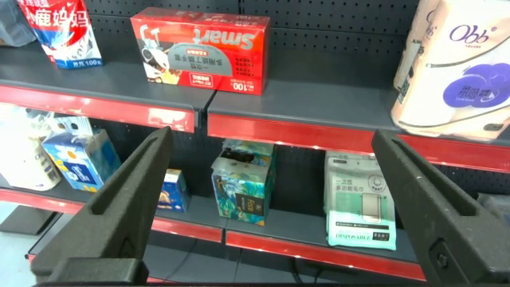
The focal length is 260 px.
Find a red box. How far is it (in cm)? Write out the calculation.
Pixel: (199, 40)
Opposite edges: (138, 45), (266, 56)
Size in the image = √((266 - 138)² + (56 - 45)²) = 128 px
Real size ≈ 23.0 cm
Distance from the camera = focal length · real size / size in the image = 260 · 23.0 / 128 = 46.7 cm
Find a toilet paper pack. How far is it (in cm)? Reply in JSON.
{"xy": [457, 72], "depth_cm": 34.3}
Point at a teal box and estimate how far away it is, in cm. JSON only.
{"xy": [242, 179], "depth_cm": 60.5}
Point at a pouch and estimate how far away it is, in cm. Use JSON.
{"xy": [64, 32], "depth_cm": 51.2}
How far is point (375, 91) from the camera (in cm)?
50.5
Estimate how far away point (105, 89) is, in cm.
48.3
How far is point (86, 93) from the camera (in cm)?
47.6
